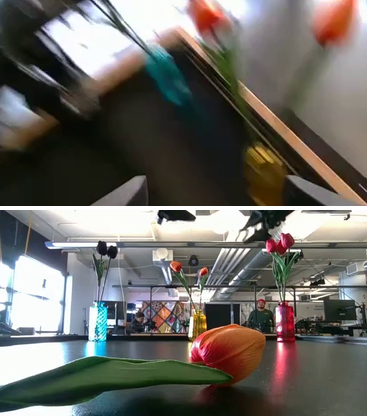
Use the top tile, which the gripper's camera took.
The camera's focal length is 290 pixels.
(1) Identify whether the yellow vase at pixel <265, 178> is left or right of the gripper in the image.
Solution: right
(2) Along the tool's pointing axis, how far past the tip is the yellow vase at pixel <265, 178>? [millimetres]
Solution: 255
